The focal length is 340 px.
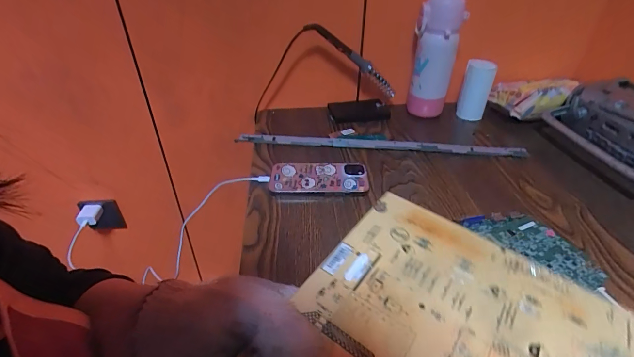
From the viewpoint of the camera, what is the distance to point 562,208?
0.45 meters

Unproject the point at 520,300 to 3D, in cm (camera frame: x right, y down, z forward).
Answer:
(12.7, 7.6, 21.2)

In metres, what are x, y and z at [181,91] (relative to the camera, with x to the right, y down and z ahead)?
(-0.317, -0.203, 0.793)

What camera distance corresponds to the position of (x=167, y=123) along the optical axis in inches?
34.86

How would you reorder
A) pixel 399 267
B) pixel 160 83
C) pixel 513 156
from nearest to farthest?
1. pixel 399 267
2. pixel 513 156
3. pixel 160 83

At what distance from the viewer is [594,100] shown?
53.2cm

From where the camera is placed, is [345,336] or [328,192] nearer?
[345,336]

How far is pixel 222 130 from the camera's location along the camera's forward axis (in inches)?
33.00

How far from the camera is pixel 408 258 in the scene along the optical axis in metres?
0.23

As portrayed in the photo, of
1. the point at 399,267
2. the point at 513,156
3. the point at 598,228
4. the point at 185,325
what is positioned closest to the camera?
the point at 185,325

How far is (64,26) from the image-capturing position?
626mm

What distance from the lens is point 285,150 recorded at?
2.072 feet

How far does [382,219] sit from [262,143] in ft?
1.38

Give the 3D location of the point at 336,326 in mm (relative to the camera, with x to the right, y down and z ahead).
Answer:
(11, 84, 193)

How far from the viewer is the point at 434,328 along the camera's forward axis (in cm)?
19.4

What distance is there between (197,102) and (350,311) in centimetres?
72.1

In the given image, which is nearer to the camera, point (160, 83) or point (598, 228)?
point (598, 228)

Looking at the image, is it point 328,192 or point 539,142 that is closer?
point 328,192

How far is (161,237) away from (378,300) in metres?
0.85

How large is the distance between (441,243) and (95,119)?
795 millimetres

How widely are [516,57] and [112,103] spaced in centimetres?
82.6

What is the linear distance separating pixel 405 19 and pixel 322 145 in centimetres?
27.6

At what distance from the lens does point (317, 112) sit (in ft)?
2.33
